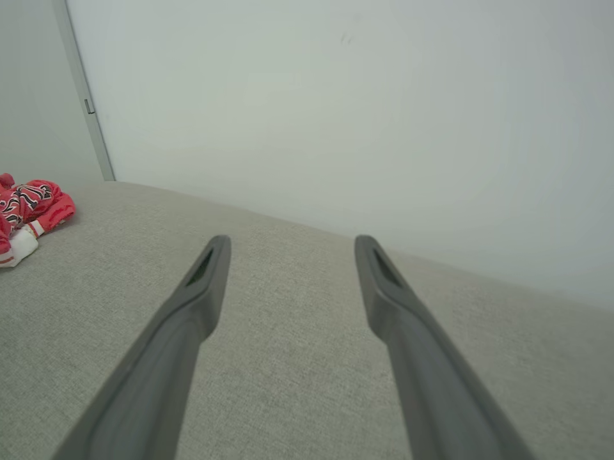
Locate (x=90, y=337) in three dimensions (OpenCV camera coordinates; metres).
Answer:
(-0.189, 0.095, 0.259)

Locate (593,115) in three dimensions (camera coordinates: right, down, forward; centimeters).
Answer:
(36.4, -14.5, 40.1)

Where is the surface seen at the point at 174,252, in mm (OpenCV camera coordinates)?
(-162, 28, 374)

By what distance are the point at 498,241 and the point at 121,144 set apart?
34.36 inches

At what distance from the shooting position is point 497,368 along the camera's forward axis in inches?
10.44

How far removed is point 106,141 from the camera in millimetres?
807

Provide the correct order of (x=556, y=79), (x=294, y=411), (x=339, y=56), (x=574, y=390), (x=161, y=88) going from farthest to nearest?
(x=161, y=88) → (x=339, y=56) → (x=556, y=79) → (x=574, y=390) → (x=294, y=411)

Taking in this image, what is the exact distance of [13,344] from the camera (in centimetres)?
24.9

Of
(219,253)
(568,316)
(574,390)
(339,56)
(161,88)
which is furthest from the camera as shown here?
(161,88)

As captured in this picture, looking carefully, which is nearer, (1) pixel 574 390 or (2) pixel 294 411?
(2) pixel 294 411

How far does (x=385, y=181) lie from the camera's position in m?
0.545

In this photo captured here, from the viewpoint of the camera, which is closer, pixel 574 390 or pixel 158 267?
pixel 574 390

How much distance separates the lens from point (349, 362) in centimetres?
26.0

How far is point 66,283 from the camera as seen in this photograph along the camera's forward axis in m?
0.313

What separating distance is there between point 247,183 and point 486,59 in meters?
0.462

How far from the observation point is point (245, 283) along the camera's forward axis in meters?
0.334

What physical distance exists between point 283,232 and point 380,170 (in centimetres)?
21.2

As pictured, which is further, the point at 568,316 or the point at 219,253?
the point at 568,316

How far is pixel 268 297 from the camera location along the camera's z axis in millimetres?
317

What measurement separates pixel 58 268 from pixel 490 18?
0.611 metres

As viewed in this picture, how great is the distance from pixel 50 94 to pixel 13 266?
1.762 ft

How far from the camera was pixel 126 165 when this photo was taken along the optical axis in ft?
2.683

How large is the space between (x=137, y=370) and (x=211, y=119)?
0.651m
